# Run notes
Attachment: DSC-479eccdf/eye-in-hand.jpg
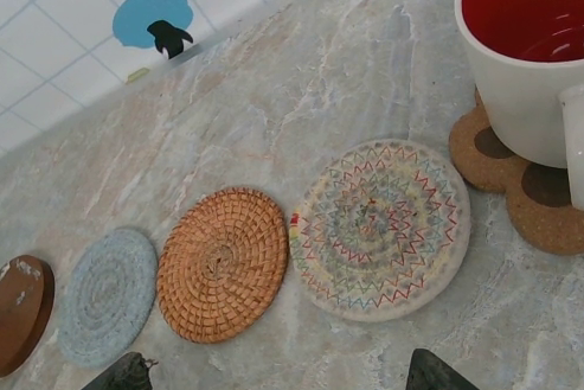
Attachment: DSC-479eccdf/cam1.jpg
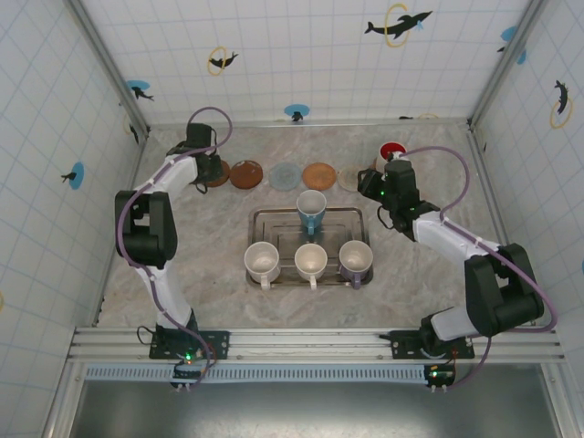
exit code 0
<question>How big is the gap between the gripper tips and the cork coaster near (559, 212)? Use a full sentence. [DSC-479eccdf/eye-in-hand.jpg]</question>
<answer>The straight-line distance between the gripper tips and the cork coaster near (559, 212) is 6.9 inches.</answer>
